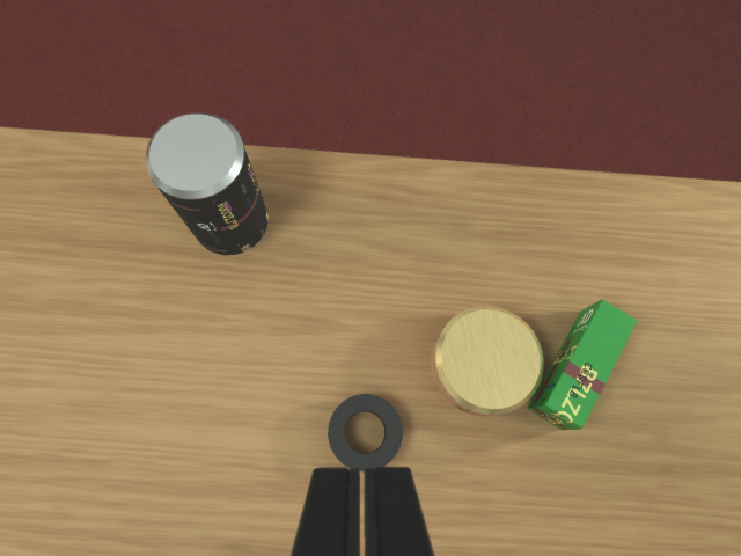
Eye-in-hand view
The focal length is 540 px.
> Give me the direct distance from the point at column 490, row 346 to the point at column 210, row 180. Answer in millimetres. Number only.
240
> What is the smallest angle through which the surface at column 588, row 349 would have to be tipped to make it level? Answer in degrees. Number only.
0
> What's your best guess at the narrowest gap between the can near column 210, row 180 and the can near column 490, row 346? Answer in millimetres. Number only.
173
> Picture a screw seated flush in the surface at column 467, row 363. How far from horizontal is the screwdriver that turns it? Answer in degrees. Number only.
90
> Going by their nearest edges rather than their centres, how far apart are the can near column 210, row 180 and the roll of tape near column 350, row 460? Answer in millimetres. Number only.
154
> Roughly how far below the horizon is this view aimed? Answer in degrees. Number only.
73
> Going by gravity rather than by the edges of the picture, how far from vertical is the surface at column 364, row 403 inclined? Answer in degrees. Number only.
90
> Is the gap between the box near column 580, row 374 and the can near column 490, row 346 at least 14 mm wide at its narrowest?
No
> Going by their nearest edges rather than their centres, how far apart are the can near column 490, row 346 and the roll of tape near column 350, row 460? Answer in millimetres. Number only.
40
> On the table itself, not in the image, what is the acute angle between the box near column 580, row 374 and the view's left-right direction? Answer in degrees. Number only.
57
